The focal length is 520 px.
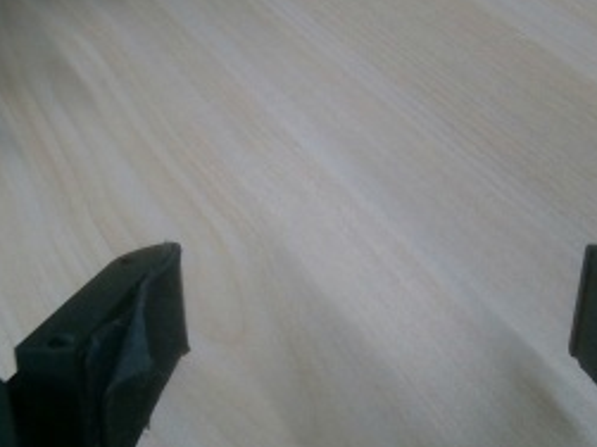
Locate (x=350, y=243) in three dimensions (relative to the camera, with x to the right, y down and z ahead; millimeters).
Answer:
(14, 6, 139)

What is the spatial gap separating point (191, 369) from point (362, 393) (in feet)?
0.140

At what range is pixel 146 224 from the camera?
15.1 cm

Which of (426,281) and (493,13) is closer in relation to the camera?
(426,281)

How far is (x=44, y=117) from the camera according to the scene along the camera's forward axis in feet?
0.582

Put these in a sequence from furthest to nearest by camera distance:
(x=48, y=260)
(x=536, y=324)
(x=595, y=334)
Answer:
1. (x=48, y=260)
2. (x=536, y=324)
3. (x=595, y=334)

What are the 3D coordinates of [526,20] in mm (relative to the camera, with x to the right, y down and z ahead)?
(76, -67, 168)

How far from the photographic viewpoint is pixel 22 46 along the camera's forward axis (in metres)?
0.196

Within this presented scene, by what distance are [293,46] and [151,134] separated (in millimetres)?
56

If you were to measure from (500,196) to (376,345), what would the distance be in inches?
2.12

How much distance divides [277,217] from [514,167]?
0.068m

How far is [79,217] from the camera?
15.6 centimetres

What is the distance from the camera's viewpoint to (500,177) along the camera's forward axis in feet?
0.464

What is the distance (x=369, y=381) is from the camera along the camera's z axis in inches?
4.75

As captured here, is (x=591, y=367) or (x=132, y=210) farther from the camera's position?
(x=132, y=210)

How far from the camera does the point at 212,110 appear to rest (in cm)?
16.8

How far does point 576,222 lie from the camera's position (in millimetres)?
132

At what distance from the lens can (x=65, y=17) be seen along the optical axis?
20.0 cm

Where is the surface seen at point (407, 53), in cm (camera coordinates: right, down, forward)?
(3.6, -5.6, 16.8)

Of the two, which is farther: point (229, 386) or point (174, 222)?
point (174, 222)

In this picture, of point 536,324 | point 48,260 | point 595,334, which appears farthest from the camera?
point 48,260

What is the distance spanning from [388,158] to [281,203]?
0.111ft

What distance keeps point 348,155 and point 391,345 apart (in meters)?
0.058
